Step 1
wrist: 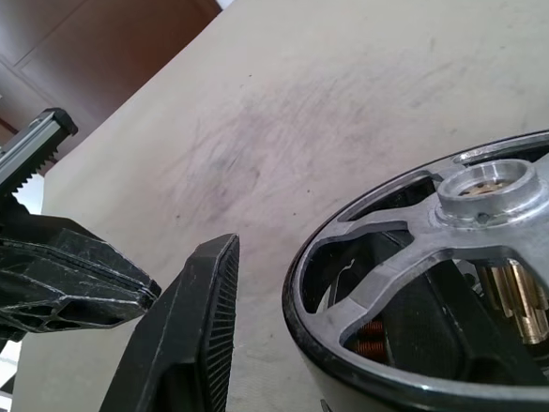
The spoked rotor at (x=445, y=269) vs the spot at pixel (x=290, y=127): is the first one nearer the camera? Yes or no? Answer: yes
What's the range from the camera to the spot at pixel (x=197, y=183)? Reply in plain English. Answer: 10.5 inches.
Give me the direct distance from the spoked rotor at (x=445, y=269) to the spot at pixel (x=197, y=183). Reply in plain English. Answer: roughly 8.6 inches
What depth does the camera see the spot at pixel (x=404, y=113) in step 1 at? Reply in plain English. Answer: Close to 7.1 inches.
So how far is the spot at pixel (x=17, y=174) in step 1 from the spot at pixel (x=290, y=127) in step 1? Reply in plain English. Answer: ~6.2 inches
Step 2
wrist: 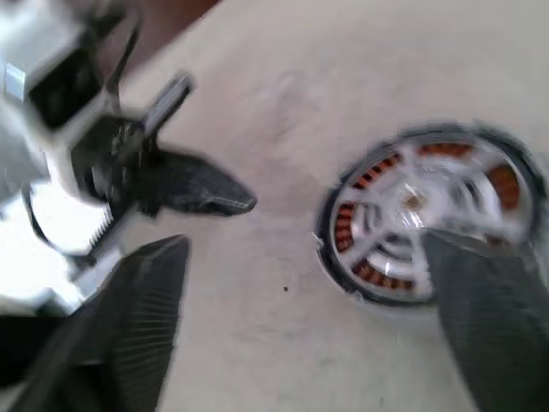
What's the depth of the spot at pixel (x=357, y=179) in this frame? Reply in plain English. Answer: Roughly 6.9 inches.
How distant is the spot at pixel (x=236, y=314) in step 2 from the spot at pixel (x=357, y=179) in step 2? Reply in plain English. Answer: Approximately 3.9 inches.
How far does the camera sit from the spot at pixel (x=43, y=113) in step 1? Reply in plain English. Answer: It's 5.4 inches away.
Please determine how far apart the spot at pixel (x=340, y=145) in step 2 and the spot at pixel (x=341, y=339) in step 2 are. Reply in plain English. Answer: Best guess: 4.8 inches.
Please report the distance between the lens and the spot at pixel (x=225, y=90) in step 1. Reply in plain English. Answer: 13.4 inches from the camera.
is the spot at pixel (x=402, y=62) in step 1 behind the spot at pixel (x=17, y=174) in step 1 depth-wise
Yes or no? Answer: yes
